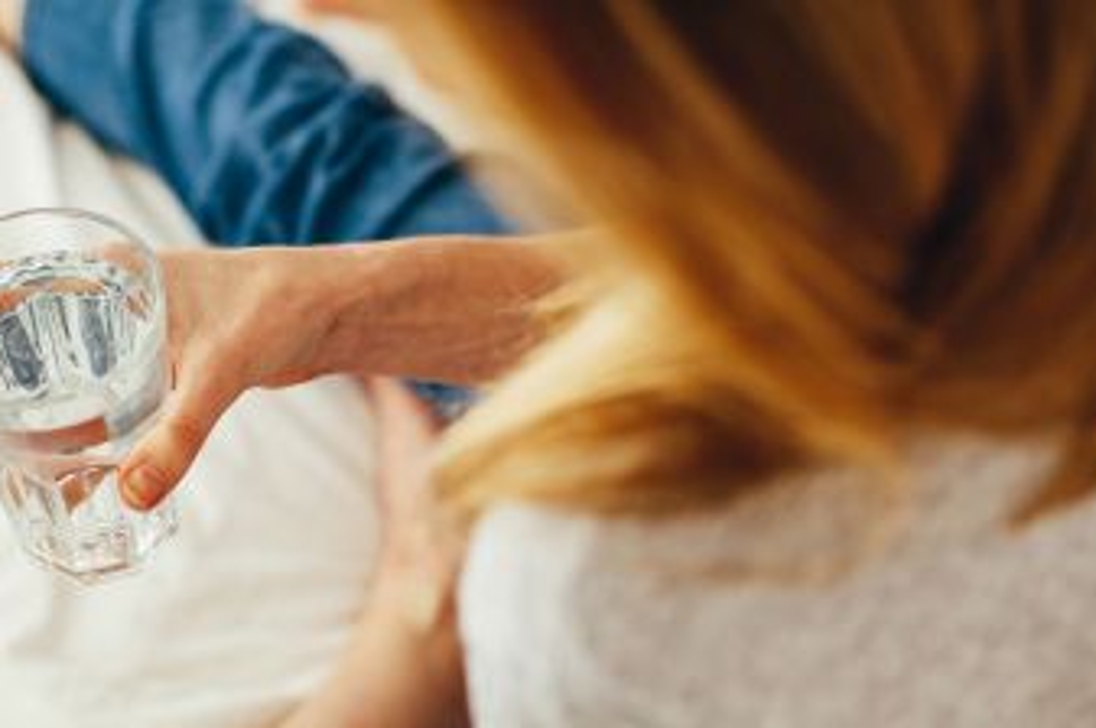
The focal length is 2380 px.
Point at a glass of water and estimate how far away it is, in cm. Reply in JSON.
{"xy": [53, 378], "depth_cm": 80.8}
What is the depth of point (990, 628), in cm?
60.5
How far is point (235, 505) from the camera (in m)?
0.92
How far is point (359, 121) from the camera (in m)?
0.97
